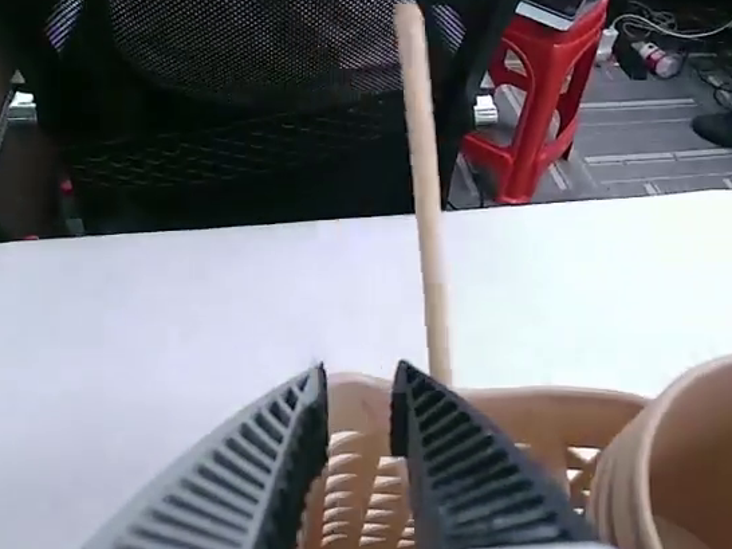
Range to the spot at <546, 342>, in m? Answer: 0.337 m
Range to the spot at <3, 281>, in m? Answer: 0.355 m
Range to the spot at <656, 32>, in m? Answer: 1.875 m
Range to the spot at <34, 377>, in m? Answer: 0.318 m
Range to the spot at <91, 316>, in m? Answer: 0.342 m
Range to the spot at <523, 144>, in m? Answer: 1.274 m
